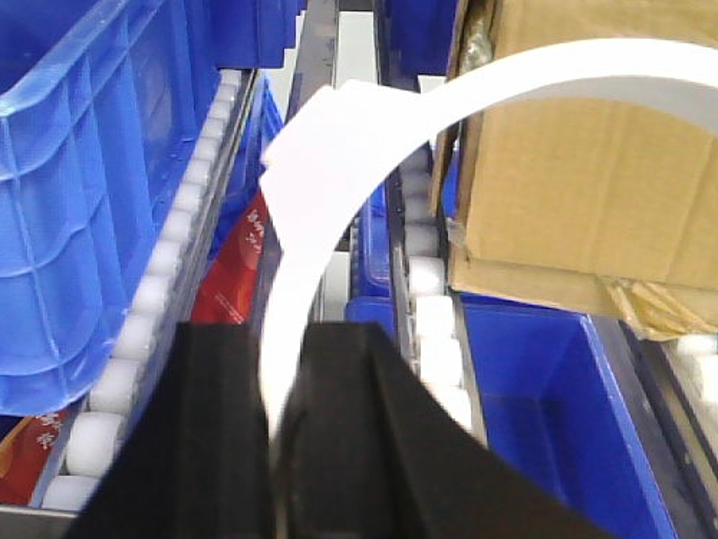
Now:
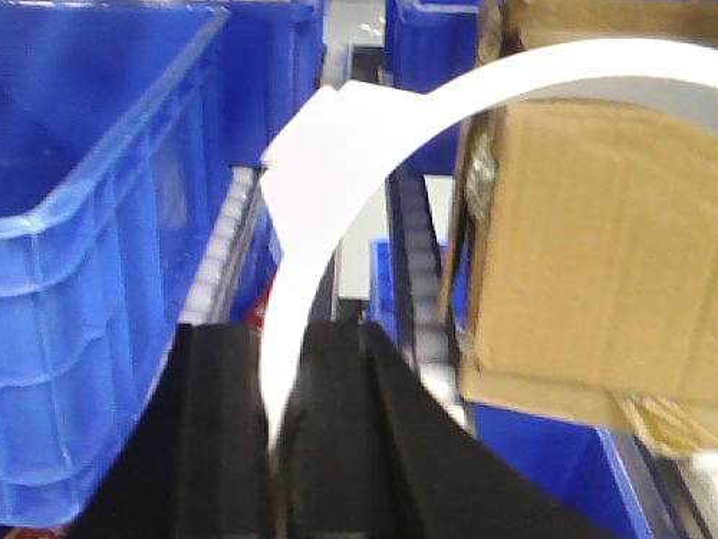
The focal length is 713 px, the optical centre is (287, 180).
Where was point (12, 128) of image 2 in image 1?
out of view
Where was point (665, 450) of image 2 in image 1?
[651, 333]
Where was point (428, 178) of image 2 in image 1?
[422, 79]
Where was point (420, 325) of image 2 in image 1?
[410, 221]
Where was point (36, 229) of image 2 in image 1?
[5, 112]
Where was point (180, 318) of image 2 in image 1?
[168, 219]
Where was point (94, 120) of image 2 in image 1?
[74, 19]
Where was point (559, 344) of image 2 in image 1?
[550, 232]
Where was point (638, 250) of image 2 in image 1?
[635, 135]
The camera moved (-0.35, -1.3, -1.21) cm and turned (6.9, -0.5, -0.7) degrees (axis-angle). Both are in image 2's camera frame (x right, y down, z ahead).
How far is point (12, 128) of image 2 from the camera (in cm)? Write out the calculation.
In image 1: out of view, so can't triangulate
Depth by eye ≈ 69.8 cm
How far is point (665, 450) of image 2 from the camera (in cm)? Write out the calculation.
In image 1: (651, 333)
Lens distortion: too large to triangulate
Depth by eye ≈ 40.5 cm
